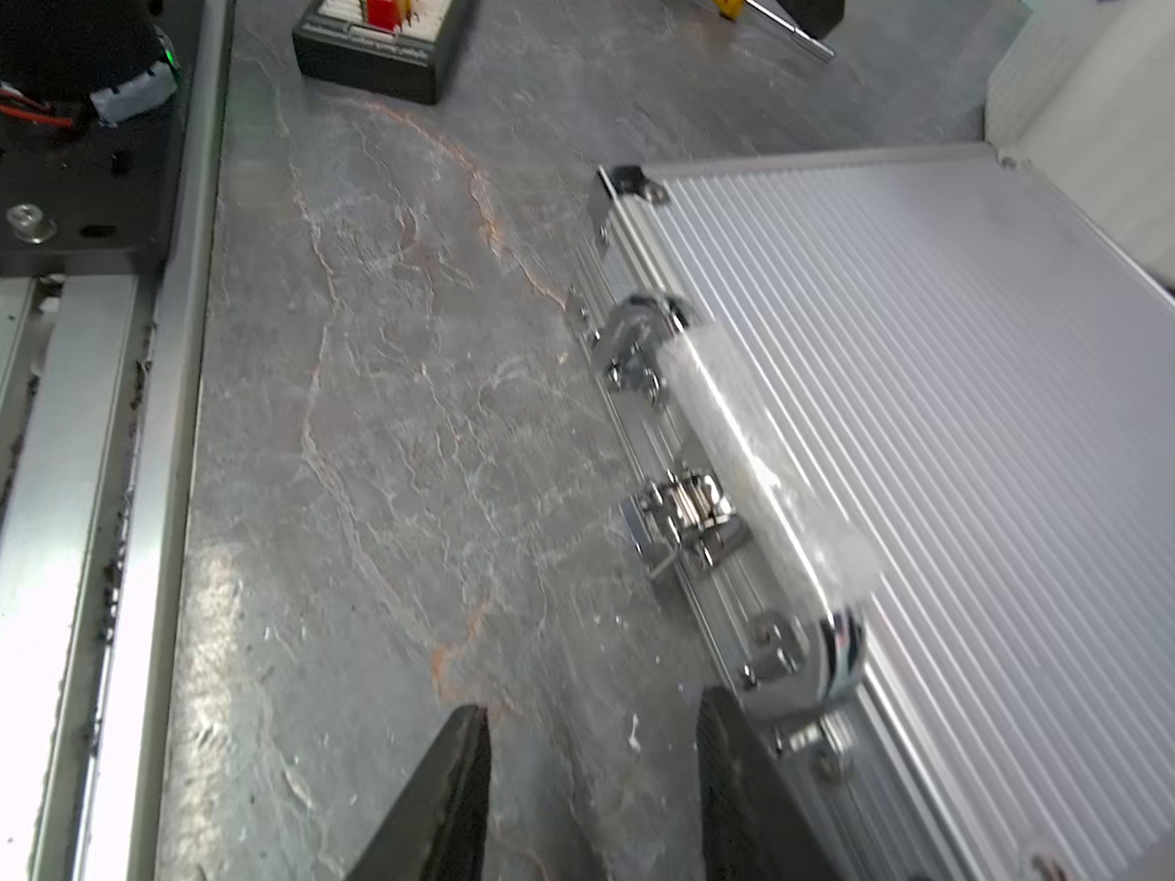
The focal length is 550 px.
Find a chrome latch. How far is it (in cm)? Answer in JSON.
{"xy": [682, 519], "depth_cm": 14.4}
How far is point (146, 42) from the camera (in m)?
0.220
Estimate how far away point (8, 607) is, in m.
0.143
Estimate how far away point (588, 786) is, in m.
0.148
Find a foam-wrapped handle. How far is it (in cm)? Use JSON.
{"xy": [819, 554], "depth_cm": 11.0}
